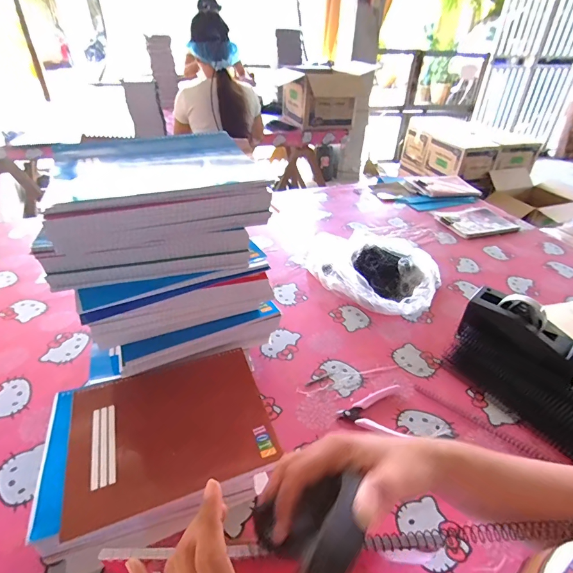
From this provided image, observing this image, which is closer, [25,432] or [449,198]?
[25,432]

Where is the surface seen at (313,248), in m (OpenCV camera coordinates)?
(0.075, -0.105, 0.981)

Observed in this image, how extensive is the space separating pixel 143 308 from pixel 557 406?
0.643 meters

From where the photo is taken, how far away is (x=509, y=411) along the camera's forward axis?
1.934 ft

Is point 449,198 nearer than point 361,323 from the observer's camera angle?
No

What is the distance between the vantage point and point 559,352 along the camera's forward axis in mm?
620

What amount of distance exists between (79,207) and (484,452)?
44.6 centimetres

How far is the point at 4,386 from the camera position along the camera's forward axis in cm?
60.0

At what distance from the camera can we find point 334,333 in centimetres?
72.9

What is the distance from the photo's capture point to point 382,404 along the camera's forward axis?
1.946ft

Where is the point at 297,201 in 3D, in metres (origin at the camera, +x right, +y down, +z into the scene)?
(0.039, -0.295, 1.237)

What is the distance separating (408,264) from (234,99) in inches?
45.76

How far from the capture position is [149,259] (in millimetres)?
460

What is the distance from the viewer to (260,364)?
658 millimetres

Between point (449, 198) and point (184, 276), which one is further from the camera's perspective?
point (449, 198)

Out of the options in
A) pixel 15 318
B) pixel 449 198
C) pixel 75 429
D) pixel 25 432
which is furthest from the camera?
pixel 449 198

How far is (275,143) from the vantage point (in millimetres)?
2145

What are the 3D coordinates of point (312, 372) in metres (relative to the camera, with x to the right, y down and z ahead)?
(0.047, 0.158, 0.651)

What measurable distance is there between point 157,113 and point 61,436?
180.2 cm

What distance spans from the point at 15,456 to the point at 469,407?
2.293ft

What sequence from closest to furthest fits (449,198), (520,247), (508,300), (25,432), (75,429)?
(75,429) → (25,432) → (508,300) → (520,247) → (449,198)

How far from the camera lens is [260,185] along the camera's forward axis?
17.02 inches

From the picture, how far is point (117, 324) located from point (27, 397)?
26.3 centimetres
